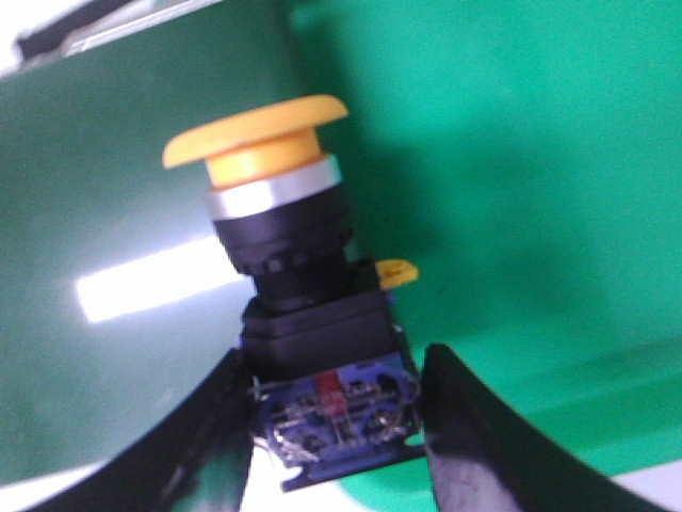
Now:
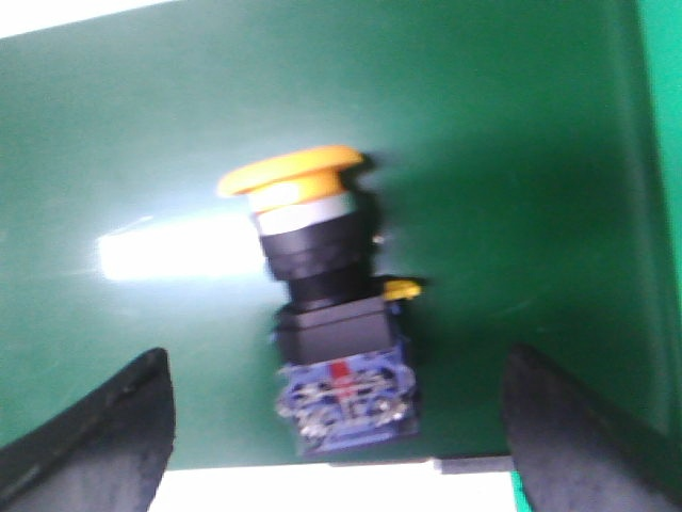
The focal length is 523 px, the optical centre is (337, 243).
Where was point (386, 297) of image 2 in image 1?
moved
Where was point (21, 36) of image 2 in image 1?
out of view
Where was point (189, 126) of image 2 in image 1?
out of view
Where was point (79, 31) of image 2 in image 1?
out of view
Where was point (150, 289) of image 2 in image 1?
out of view
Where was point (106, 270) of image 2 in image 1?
out of view
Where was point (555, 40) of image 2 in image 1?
[239, 97]
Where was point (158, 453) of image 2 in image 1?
on the gripper
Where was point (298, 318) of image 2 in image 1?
moved
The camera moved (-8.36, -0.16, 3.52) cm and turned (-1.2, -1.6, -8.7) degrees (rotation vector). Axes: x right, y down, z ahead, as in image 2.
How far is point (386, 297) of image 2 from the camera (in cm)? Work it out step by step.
In image 1: it moved, so can't triangulate
Depth ≈ 14.4 cm
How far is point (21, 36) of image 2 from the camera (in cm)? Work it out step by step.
In image 1: out of view, so can't triangulate
Depth ≈ 17.2 cm
